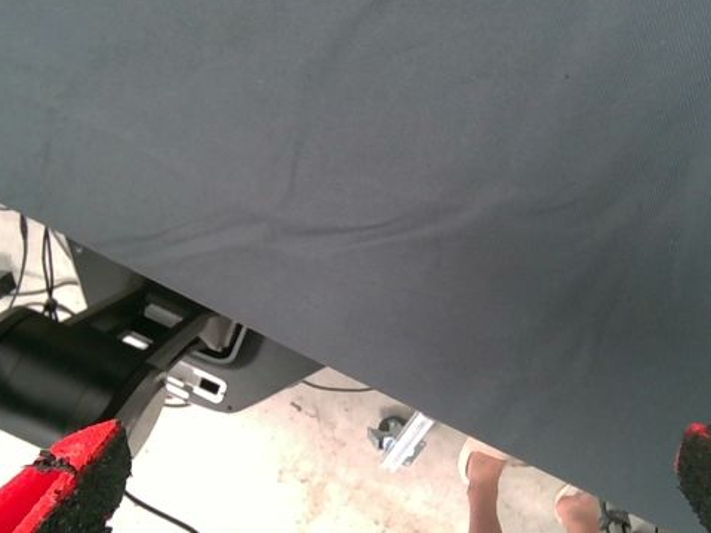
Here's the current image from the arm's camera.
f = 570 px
(1) How far off is point (639, 27) from whoever took this picture?
Solution: 8.2 inches
(2) How far is point (159, 139) from me, looking through this camera?
Solution: 10.4 inches
(3) Say how much deeper point (384, 452) sits than point (594, 492).
Solution: 37.3 inches
(4) What distance separates point (159, 139) from point (639, 27)?
Solution: 8.0 inches
(5) I need to know which is nearer the camera, point (46, 319) or point (209, 200).
Solution: point (209, 200)
